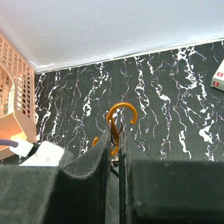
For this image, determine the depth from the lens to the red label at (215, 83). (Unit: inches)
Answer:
17.0 in.
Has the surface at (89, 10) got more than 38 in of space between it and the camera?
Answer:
No.
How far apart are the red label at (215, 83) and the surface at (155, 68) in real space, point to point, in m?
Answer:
0.174 m.
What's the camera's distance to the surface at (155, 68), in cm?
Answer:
53.5 cm.
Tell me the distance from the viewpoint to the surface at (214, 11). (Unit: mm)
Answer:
484 mm.
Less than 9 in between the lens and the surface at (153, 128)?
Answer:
No.
